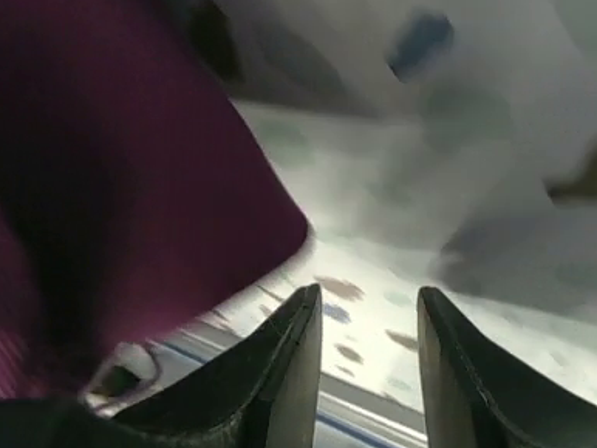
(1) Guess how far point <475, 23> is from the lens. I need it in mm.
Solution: 79 mm
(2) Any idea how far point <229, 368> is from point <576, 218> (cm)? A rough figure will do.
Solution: 6 cm
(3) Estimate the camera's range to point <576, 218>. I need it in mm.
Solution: 100 mm
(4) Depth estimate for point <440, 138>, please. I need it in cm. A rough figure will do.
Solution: 10 cm
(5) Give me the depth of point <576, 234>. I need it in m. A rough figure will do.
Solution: 0.10 m
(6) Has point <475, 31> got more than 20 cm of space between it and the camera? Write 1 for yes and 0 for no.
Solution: 0
